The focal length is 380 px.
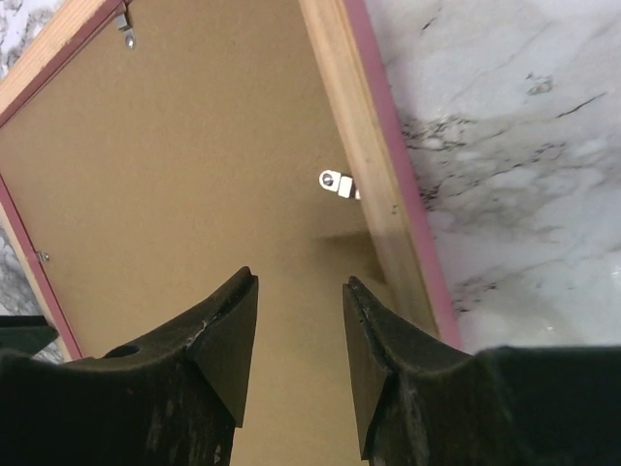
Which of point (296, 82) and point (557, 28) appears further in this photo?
point (296, 82)

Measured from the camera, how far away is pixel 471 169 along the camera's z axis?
0.135 metres

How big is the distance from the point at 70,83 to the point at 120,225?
89 millimetres

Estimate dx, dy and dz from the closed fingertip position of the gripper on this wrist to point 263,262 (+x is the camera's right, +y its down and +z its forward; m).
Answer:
(-0.019, -0.006, 0.038)

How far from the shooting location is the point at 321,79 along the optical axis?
144mm

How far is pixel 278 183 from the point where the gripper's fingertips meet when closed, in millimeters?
47

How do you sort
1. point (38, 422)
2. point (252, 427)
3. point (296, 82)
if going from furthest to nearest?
1. point (252, 427)
2. point (296, 82)
3. point (38, 422)

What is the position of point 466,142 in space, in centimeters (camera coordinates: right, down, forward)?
(5.4, -3.3, 13.3)

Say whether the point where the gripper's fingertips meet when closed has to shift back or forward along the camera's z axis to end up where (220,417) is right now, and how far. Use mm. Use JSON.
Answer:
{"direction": "back", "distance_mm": 55}

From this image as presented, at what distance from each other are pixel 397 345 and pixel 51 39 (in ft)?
0.788

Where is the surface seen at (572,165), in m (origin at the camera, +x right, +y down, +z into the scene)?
(0.082, -0.022, 0.119)

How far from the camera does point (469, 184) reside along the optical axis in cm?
13.6

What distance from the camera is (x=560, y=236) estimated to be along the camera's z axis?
0.126 m

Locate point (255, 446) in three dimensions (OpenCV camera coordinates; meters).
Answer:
(-0.037, 0.133, 0.239)

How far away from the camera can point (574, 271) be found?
0.127 metres

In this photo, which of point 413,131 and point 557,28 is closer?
point 557,28

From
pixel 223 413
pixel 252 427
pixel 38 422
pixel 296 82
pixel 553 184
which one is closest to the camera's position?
pixel 38 422

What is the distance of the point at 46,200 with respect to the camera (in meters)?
0.280

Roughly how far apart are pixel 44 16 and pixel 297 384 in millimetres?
272

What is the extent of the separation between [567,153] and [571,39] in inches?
1.30

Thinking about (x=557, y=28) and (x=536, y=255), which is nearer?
(x=557, y=28)

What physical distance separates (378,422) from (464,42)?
4.66 inches

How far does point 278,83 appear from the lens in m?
0.154

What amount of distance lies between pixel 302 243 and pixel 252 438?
0.145m

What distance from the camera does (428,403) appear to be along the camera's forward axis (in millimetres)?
48

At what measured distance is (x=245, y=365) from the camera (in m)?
0.127

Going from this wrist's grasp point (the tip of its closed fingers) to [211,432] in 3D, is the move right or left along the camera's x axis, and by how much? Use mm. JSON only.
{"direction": "left", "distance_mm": 18}
